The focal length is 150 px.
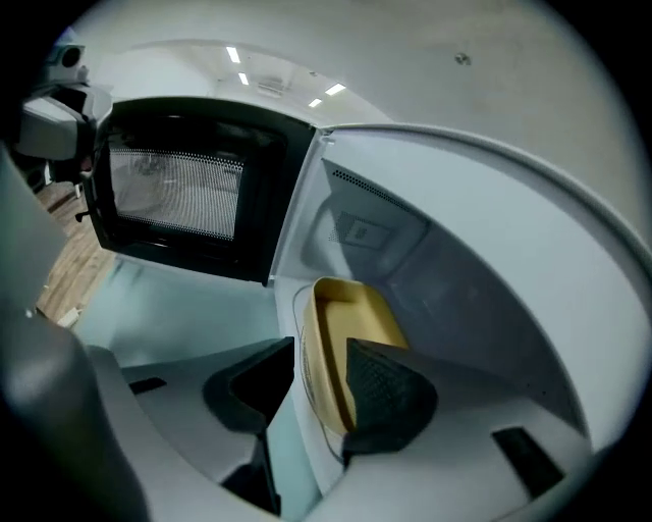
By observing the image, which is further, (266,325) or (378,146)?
(266,325)

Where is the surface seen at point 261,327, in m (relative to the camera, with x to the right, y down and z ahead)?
(-0.091, 0.094, 0.201)

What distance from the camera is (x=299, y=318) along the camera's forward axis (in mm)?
201

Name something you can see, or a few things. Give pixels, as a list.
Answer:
- shallow yellow container (357, 316)

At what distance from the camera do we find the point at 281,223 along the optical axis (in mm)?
192

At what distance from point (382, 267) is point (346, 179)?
21.0cm

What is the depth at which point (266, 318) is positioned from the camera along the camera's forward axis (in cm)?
21.5

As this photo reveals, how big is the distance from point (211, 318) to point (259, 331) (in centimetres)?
7.1

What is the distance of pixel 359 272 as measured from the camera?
0.984 feet

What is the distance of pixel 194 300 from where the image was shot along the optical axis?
18.3 cm

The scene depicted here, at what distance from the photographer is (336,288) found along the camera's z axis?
0.200 m

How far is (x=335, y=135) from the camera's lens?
11.6cm

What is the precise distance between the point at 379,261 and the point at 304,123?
261mm

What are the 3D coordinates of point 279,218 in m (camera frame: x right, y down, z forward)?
(-0.058, -0.055, 0.187)

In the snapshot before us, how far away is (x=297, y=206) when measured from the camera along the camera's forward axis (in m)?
0.176

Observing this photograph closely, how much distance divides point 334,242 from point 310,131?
5.84 inches

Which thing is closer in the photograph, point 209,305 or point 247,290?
point 209,305

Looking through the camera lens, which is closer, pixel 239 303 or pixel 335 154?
pixel 335 154
